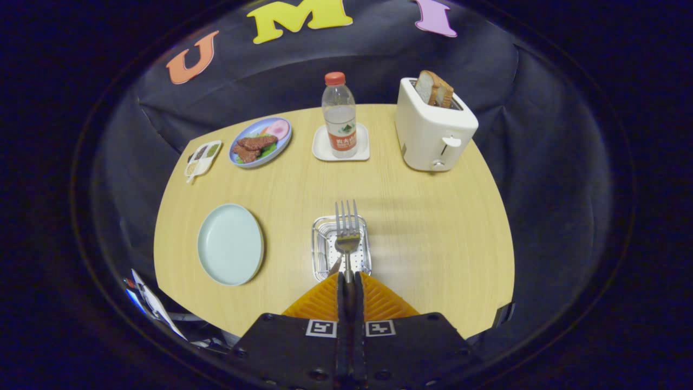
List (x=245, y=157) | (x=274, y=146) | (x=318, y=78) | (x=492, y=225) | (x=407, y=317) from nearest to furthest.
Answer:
(x=407, y=317) < (x=492, y=225) < (x=245, y=157) < (x=274, y=146) < (x=318, y=78)

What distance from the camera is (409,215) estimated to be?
32.8 cm

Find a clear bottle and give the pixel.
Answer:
(339, 114)

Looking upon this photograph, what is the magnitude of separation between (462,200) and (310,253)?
346 mm

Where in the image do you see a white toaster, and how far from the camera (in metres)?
[433,130], 0.243 metres

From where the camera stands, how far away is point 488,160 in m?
0.612

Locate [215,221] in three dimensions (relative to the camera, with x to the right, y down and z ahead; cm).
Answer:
(-33.2, 6.3, 32.4)

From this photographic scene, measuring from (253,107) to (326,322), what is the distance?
800 mm

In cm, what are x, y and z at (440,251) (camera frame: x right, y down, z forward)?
(17.1, 11.4, 28.8)

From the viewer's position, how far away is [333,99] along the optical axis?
0.780 feet

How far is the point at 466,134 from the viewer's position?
230 millimetres

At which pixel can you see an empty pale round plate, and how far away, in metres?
(230, 244), 0.304 metres

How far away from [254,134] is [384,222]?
0.475m

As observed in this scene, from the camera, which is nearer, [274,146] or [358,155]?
[358,155]

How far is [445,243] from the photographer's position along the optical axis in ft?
0.968

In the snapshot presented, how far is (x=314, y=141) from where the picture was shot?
41.8cm

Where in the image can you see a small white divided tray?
(203, 158)

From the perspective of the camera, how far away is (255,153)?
1.300 feet

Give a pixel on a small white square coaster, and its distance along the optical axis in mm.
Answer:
[325,149], 410 mm

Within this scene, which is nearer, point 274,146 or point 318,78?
point 274,146

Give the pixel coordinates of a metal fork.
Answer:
(346, 230)

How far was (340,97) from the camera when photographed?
23.3 cm

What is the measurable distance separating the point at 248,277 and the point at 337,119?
14.70 inches
